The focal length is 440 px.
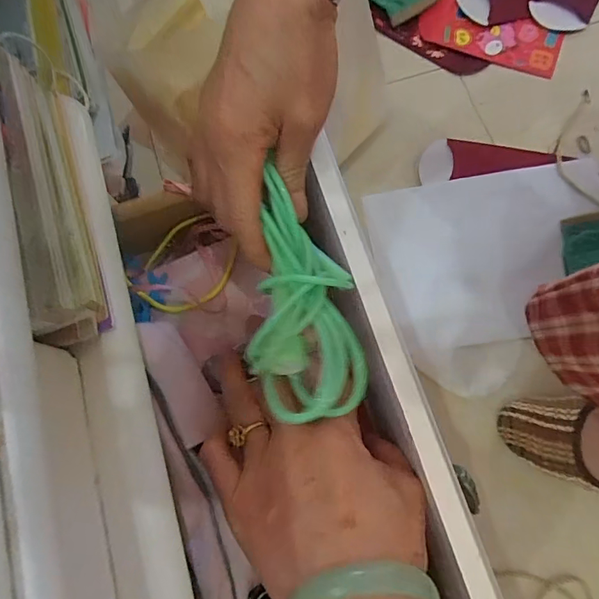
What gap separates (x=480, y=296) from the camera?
20.55 inches

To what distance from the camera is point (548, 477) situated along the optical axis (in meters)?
0.46

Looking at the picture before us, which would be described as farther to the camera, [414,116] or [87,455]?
[414,116]

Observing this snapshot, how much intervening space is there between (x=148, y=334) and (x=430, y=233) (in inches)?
15.20

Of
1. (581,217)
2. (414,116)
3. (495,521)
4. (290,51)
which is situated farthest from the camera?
(414,116)

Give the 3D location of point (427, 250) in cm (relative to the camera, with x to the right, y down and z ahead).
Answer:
(15.5, -5.9, 53.4)

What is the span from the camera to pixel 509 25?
62.0cm

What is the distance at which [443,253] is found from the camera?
0.53 metres

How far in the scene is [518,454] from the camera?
463 millimetres

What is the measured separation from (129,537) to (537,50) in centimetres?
74.1

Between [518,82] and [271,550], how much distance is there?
2.132 feet

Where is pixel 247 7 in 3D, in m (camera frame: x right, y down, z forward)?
(-0.023, -0.131, 0.198)

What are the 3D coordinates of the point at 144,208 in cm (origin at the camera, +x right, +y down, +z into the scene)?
(-11.0, -6.4, 31.2)

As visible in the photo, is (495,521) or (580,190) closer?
(495,521)

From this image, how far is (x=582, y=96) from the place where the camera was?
587 millimetres

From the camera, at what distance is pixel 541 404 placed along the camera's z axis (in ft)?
1.54

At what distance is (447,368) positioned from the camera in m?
0.50

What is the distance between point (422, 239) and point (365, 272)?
321mm

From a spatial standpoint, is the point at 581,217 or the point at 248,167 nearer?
the point at 248,167

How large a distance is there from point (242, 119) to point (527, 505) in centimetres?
47.2

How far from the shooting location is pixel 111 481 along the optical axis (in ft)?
0.66

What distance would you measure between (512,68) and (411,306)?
0.37 metres

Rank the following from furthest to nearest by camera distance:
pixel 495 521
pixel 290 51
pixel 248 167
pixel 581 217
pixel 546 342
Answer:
1. pixel 581 217
2. pixel 495 521
3. pixel 546 342
4. pixel 248 167
5. pixel 290 51
